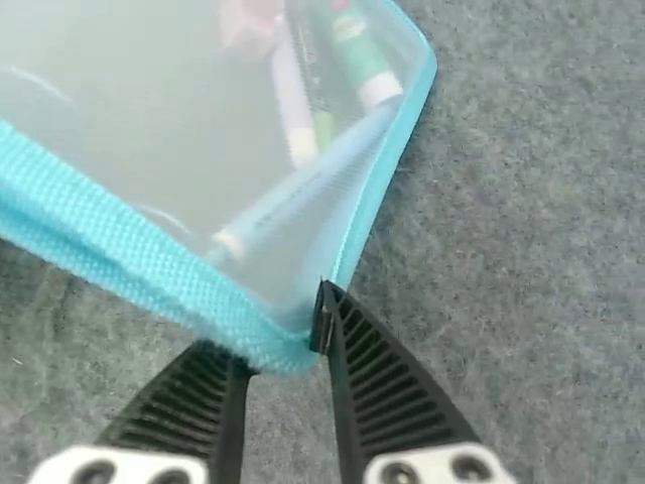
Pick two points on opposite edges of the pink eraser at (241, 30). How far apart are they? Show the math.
True size ≈ 2.6 cm
Opposite edges: (221, 30), (277, 30)
Size in pixels = 277 − 221 = 56 px
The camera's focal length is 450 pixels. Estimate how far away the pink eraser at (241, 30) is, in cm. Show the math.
Depth = focal length × true size ÷ size in pixels = 450 × 2.6 ÷ 56 = 20.9 cm
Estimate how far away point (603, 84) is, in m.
0.275
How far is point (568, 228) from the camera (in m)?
0.247
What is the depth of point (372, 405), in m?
0.092
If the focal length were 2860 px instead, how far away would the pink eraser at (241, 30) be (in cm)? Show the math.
Depth = focal length × true size ÷ size in pixels = 2860 × 2.6 ÷ 56 = 132.8 cm
